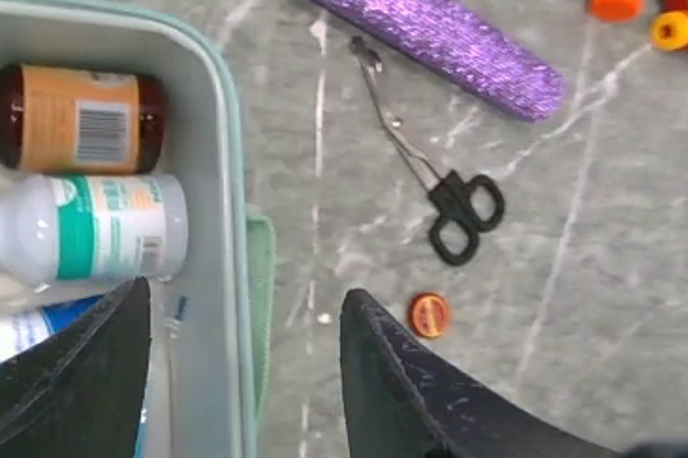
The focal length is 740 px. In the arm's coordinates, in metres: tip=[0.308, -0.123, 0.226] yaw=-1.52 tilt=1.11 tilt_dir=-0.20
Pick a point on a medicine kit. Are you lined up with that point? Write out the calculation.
Medicine kit: at (224, 134)
Where the gripper would land, going straight down: (54, 317)
Error right in the image ≈ 0.048 m
Error up in the image ≈ 0.073 m
Image right, in the arm's axes = (cos(yaw), sin(yaw)) = (cos(-1.52), sin(-1.52)) = (0.051, -0.999)
Image up, in the arm's axes = (-sin(yaw), cos(yaw)) = (0.999, 0.051)
Move = error right * image right + error up * image up = 0.048 * (0.051, -0.999) + 0.073 * (0.999, 0.051) = (0.075, -0.044) m
New position = tip + move = (0.308, -0.123) + (0.075, -0.044) = (0.383, -0.167) m
Length of the move = sqrt(0.075^2 + (-0.044)^2) = 0.087 m
Lined up (within 0.02 m)? 0.087 >= 0.02, so no
